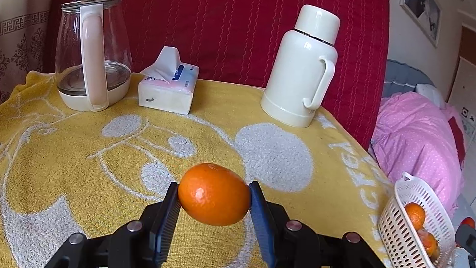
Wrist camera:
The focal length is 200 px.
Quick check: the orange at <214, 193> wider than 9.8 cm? no
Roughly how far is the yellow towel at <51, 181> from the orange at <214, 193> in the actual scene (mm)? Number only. 204
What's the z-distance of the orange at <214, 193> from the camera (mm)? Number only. 101
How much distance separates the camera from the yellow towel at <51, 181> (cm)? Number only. 17.5
